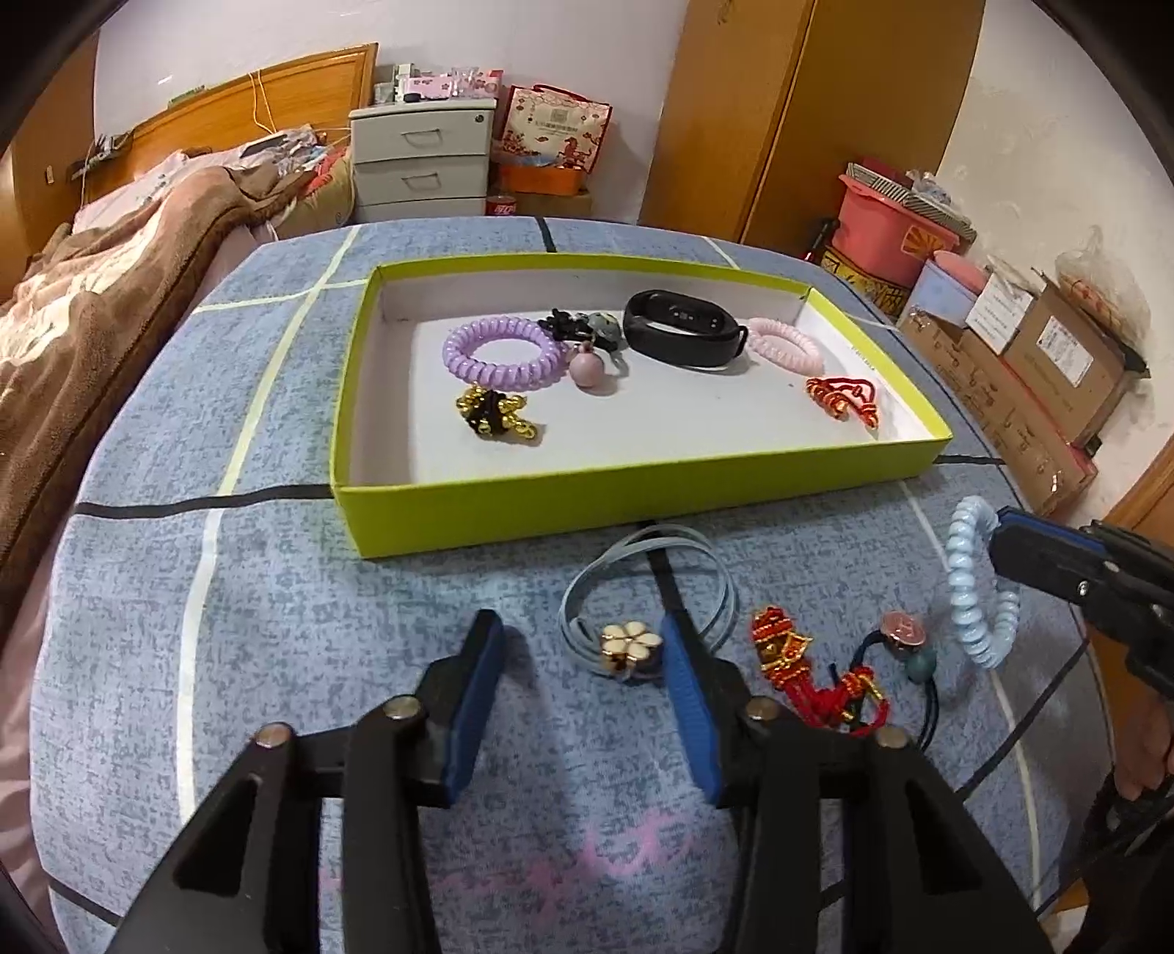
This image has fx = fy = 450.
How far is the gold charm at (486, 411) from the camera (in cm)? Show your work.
Real size ≈ 2.9 cm
Edges: (456, 404), (533, 423)
Apparent size = √((533 − 456)² + (423 − 404)²) = 79 px
Depth = focal length × real size ÷ apparent size = 450 × 2.9 ÷ 79 = 16.5 cm
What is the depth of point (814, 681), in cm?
12.7
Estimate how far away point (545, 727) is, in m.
0.110
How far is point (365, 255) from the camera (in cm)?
25.8
